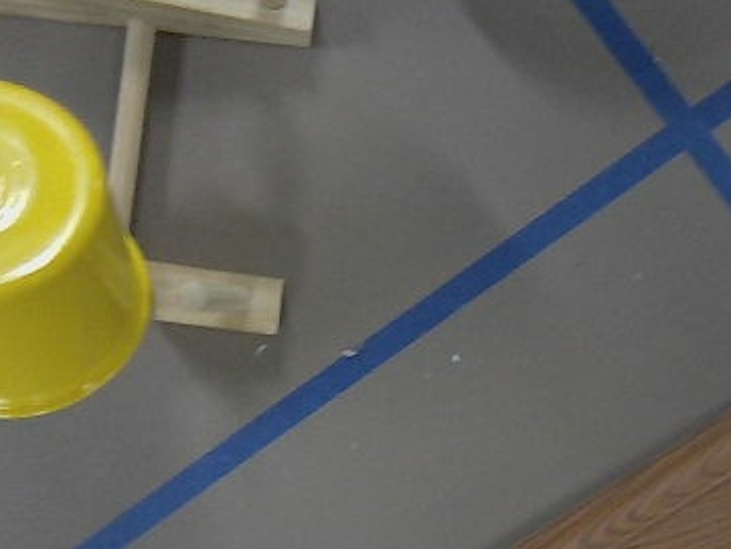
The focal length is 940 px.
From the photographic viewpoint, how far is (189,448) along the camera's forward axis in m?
0.330

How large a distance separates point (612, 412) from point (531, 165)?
0.087 m

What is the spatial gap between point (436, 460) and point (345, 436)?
0.032m

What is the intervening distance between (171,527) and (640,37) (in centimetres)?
23.1

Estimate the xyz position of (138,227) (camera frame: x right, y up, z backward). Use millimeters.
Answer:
(-79, 16, -336)

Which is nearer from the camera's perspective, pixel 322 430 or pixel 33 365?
pixel 33 365

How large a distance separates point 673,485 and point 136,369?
18.5 centimetres

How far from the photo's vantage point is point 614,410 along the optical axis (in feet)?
0.996

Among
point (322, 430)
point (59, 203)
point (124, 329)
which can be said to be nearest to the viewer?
point (59, 203)

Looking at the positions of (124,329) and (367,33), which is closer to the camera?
(124,329)

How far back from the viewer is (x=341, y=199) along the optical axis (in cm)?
32.5

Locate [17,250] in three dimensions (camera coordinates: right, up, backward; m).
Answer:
(-0.082, 0.006, -0.228)

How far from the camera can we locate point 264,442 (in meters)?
0.325

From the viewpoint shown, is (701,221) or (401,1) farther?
(401,1)

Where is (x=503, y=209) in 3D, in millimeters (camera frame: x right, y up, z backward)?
(46, 22, -315)

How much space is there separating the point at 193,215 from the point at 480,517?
0.143 metres

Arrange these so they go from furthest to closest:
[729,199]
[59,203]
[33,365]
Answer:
[729,199] → [33,365] → [59,203]

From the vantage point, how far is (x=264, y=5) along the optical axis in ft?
1.021

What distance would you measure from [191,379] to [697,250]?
177 millimetres

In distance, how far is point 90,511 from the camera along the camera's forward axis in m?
0.335

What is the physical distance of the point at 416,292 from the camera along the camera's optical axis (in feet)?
1.045

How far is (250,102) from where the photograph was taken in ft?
1.093

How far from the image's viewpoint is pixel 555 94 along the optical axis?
31.5cm
